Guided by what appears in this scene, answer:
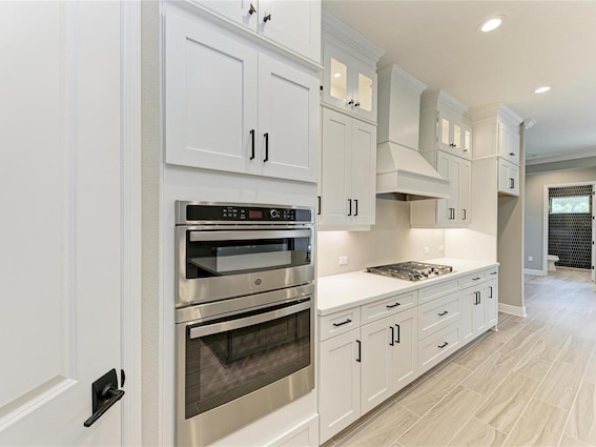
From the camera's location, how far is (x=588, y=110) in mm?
4154

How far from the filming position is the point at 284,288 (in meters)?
1.46

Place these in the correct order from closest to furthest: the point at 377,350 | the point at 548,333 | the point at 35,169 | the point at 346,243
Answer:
the point at 35,169 < the point at 377,350 < the point at 346,243 < the point at 548,333

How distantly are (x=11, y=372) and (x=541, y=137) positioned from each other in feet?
23.8

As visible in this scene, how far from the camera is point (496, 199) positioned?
390cm

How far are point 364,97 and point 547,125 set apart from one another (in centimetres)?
421

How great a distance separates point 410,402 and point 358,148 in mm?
2114

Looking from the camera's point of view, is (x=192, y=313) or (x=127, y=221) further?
(x=192, y=313)

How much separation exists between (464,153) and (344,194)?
261cm

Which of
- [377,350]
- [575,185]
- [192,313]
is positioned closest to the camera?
[192,313]

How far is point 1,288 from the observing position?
17.8 inches

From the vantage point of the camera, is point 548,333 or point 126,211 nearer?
point 126,211

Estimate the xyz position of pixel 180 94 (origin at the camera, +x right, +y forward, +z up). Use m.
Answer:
(-0.48, 1.11, 0.53)

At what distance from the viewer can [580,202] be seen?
26.3ft

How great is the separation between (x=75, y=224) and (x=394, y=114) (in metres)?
2.83

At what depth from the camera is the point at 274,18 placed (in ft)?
4.63

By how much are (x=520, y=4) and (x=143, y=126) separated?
2657mm

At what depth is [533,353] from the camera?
329 cm

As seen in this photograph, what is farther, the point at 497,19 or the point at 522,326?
the point at 522,326

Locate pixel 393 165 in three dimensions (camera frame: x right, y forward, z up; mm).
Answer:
(841, 2539, 514)

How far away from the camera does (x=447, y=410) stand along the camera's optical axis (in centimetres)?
226

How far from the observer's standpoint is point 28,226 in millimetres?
502

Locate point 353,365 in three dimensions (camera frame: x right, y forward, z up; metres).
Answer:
(0.37, 1.92, -0.96)
